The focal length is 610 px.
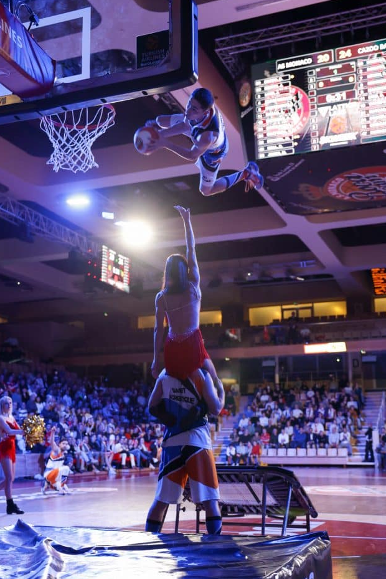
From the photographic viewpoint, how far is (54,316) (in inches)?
1241

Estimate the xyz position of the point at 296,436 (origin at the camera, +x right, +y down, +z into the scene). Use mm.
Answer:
(3722, 5288, 21876)

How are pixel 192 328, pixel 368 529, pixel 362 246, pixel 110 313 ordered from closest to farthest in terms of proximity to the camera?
1. pixel 192 328
2. pixel 368 529
3. pixel 362 246
4. pixel 110 313

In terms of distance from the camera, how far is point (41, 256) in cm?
1914

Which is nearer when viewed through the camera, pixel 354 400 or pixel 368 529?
pixel 368 529

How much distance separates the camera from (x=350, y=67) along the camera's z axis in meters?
9.58

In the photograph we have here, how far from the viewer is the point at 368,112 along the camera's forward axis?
377 inches

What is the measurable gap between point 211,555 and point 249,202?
1424 centimetres

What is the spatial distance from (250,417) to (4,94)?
2096cm

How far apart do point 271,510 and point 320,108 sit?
654 centimetres

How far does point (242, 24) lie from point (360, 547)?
8.56m

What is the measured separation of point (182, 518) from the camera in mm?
7661

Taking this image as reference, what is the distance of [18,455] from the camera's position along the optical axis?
49.5 feet

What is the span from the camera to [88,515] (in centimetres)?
756

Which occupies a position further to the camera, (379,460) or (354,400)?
(354,400)

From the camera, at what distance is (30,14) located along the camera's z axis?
482 cm

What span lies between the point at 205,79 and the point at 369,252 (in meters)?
12.0

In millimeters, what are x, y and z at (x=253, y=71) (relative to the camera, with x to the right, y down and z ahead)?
(998, -3575, 10251)

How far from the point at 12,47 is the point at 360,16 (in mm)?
7435

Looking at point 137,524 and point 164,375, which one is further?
point 137,524

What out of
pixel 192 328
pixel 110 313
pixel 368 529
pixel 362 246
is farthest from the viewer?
pixel 110 313

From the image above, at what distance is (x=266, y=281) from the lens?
24.4 m

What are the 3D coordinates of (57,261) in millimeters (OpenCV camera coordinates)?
(-5136, -1047, 23278)
